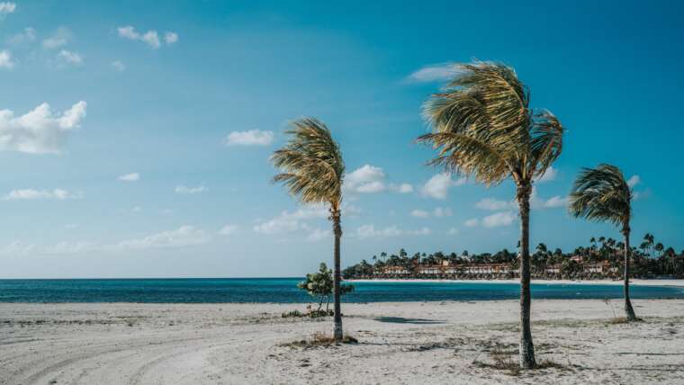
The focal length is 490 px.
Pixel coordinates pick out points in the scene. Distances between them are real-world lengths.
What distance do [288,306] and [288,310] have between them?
7.38m

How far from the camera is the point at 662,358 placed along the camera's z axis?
12.0 m

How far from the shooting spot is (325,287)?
27.7 m

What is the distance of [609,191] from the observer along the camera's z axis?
66.9 feet

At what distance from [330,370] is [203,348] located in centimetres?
547

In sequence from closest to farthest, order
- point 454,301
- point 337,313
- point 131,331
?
point 337,313 < point 131,331 < point 454,301

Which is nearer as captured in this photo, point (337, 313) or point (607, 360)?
point (607, 360)

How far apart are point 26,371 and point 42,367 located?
437 millimetres

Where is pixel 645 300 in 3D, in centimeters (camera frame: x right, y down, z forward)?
(2765, 987, 4494)

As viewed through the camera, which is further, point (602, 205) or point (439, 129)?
point (602, 205)

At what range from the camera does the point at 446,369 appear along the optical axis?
11.3 m

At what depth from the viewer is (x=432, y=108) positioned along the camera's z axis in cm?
1175

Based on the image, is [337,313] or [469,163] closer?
[469,163]

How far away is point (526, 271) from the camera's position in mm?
10562

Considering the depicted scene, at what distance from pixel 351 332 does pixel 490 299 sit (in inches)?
1775

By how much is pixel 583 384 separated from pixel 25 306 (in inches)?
1660

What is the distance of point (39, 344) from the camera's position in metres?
15.7

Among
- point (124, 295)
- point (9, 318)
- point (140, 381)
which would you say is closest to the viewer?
point (140, 381)

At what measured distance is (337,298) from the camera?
50.5 ft

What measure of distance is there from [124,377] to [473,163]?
9.03 metres

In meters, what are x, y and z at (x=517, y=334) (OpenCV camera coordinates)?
(6.31, 5.09, 17.72)

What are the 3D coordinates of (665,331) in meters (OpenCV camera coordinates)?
(11.43, 4.91, 17.44)

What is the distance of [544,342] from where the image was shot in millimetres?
15484
